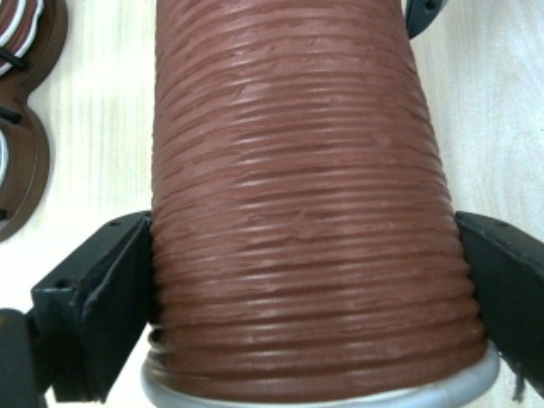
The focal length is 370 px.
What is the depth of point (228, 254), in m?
0.066
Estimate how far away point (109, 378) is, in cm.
7.0
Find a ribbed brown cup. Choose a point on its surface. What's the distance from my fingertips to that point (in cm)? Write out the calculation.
Where the fingertips would meet: at (303, 229), depth ~ 11.4 cm
Ribbed brown cup: at (313, 286), depth ~ 6.1 cm
Ahead = object depth - fingertip depth = 6.1 - 11.4 = -5.3 cm
Right of the fingertips ~ -0.3 cm
Down from the fingertips ~ 0.6 cm
Straight-line distance = sqrt(ahead**2 + right**2 + down**2) = sqrt((-5.3)**2 + (-0.3)**2 + 0.6**2) = 5.3 cm
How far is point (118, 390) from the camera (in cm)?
20.7
